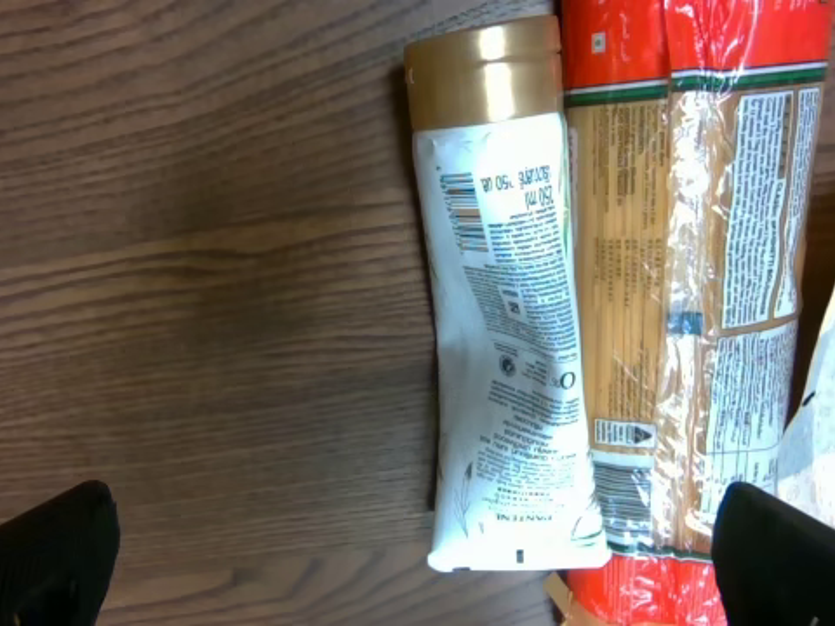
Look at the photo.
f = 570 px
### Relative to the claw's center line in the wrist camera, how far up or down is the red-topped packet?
In the eye-in-hand camera, the up/down gap between the gripper's aim and the red-topped packet is 6.4 cm up.

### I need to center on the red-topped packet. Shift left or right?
With respect to the fingers, the red-topped packet is located on the right.

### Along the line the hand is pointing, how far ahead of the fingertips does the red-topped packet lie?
The approach depth from the fingertips to the red-topped packet is about 10.8 cm.

